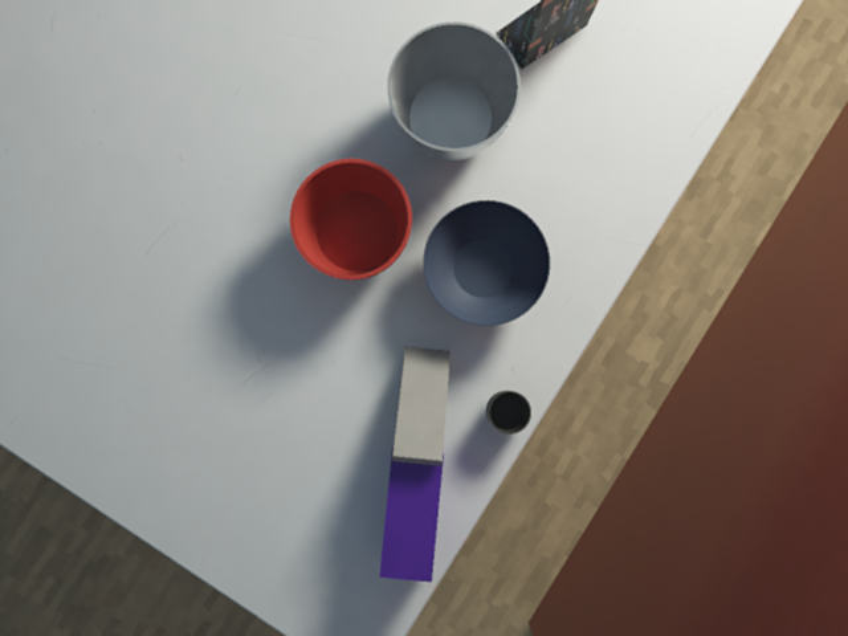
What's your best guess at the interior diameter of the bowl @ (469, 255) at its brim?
Roughly 10.7 cm
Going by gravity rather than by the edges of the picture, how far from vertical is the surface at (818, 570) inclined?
Roughly 0°
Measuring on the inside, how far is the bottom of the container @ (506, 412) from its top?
Roughly 2.6 cm
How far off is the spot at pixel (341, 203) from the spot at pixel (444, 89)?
Roughly 14.3 cm
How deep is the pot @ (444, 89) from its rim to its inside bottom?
Roughly 7.2 cm
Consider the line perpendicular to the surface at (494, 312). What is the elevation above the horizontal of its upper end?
Roughly 42°
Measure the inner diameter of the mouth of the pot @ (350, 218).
Roughly 9.5 cm
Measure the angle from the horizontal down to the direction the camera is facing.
Roughly 86°
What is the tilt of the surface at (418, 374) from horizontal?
Roughly 32°
